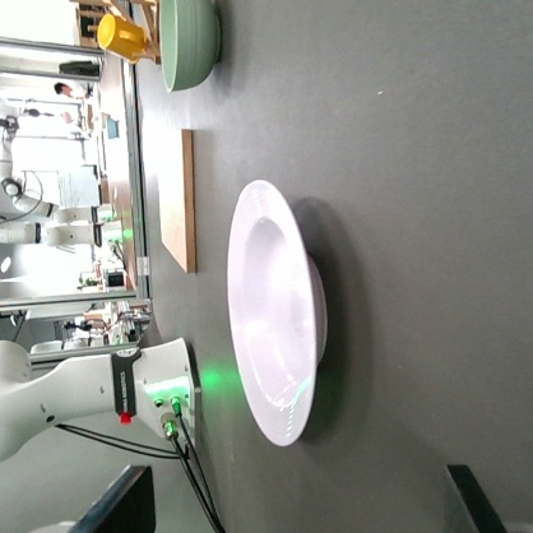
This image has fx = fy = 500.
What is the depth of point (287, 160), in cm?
42.4
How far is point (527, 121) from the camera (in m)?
0.19
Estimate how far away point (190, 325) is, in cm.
94.5
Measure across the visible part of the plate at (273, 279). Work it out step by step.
Actual size ≈ 20.0 cm
Edge pixels: (266, 183), (288, 443)
Apparent size = √((288 − 266)² + (443 − 183)²) = 261 px
